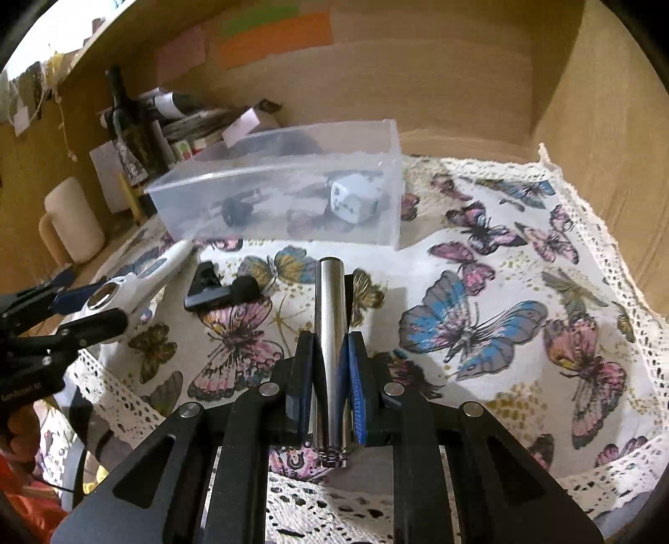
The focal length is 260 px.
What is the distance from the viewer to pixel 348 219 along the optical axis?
0.20 metres

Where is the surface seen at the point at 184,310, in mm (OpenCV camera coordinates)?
(-117, 27, 186)

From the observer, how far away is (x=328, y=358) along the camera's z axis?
10.7 cm

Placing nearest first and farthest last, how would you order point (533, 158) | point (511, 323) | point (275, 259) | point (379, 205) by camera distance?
point (511, 323) < point (379, 205) < point (275, 259) < point (533, 158)

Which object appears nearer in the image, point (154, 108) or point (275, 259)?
point (275, 259)

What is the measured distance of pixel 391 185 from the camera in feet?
0.55

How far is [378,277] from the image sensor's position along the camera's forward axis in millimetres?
183

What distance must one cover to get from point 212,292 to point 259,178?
0.10 metres

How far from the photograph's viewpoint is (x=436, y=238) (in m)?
0.20

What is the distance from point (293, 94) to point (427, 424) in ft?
1.52

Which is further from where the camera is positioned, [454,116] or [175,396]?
[454,116]

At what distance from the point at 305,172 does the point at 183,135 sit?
0.30 meters

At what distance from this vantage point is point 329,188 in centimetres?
18.2

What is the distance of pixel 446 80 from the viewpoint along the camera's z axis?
274 mm

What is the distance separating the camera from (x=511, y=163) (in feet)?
0.89

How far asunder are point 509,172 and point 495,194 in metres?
0.07

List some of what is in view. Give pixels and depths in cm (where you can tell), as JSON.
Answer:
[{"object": "white dice", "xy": [356, 201], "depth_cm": 18.5}, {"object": "bottle", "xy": [125, 117]}, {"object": "cream mug", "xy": [72, 221]}, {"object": "butterfly cloth", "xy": [480, 293], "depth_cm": 15.6}, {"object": "metal tube", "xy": [330, 334], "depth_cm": 11.4}]

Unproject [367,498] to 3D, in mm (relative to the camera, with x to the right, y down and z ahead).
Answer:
(16, 91, 77)
